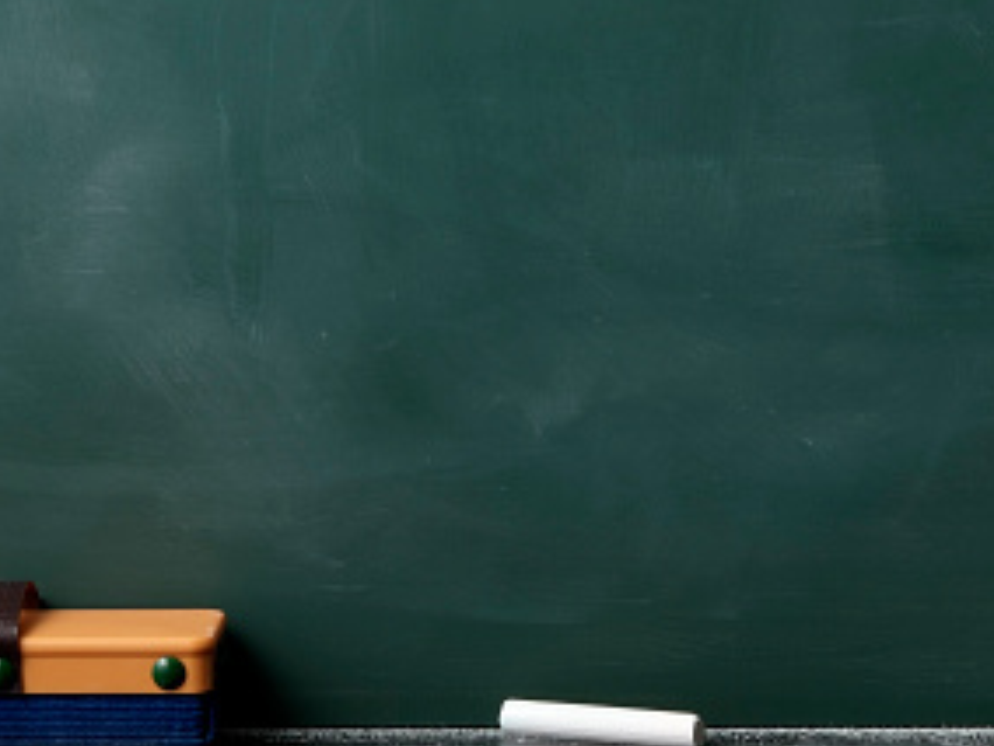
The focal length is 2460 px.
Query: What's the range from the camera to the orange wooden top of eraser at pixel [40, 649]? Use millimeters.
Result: 832 mm
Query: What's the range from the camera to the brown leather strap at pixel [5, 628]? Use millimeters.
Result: 832 mm
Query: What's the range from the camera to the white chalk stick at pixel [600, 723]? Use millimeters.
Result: 841 mm
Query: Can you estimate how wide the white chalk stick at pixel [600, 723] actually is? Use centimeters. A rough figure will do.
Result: 1 cm
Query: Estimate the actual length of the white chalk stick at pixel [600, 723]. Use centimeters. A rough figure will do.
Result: 7 cm
